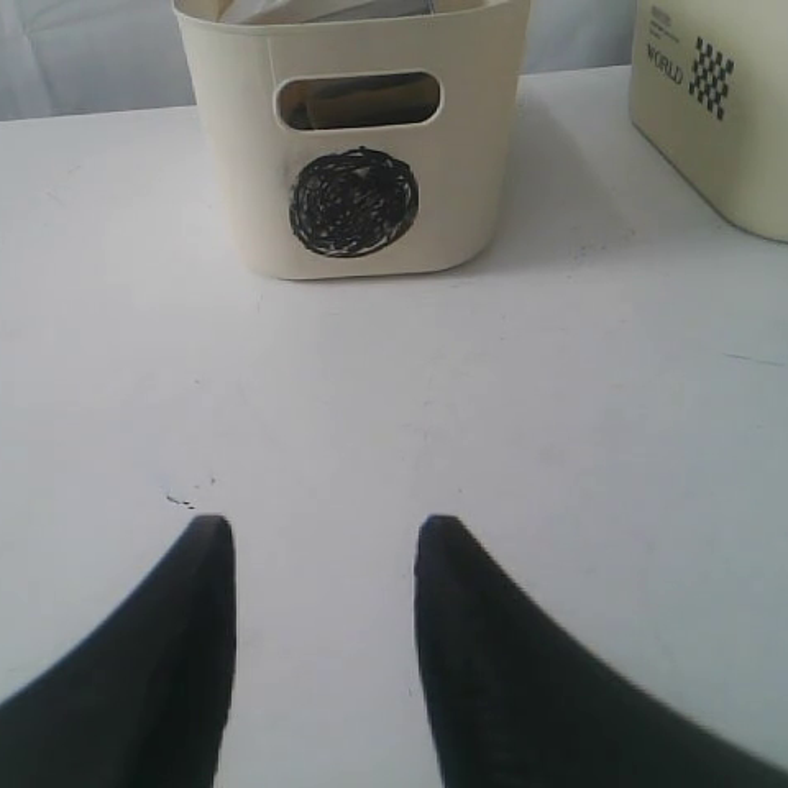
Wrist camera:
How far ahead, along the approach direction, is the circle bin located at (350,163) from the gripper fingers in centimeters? 27.0 cm
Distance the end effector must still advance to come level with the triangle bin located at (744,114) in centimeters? 29.8 cm
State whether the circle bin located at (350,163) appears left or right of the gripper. Right
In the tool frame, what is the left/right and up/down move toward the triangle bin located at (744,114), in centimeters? 20.0 cm right, then 4.4 cm up
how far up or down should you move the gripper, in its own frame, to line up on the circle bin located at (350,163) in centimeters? 2.6 cm up
